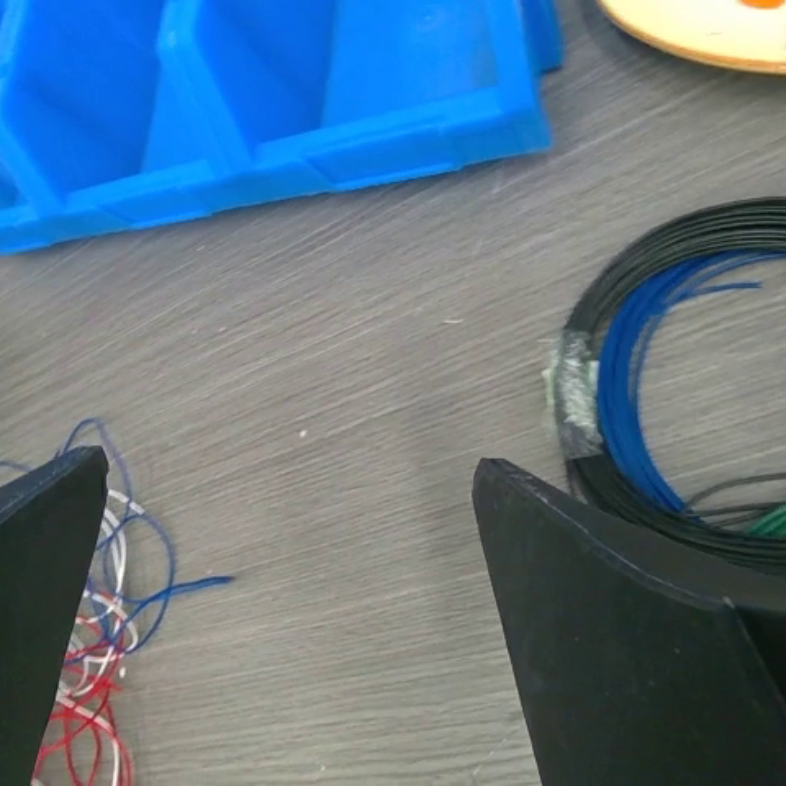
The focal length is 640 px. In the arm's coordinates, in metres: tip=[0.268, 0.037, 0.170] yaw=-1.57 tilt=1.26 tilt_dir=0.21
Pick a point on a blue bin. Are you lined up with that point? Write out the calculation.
Blue bin: at (46, 121)
Where the gripper would land if lowered vertically: (489, 533)
Gap right in the image: about -0.227 m
Gap up in the image: about 0.257 m
Image right, in the arm's axes = (cos(yaw), sin(yaw)) = (cos(-1.57), sin(-1.57)) = (0.001, -1.000)
Image up, in the arm's axes = (-sin(yaw), cos(yaw)) = (1.000, 0.001)
Move = gap right * image right + gap up * image up = -0.227 * (0.001, -1.000) + 0.257 * (1.000, 0.001) = (0.257, 0.227) m
Goal = tip + move = (0.268, 0.037) + (0.257, 0.227) = (0.525, 0.264) m
Distance to move = sqrt(0.257^2 + 0.227^2) = 0.343 m
Lined up (within 0.02 m)? 0.343 >= 0.02, so no
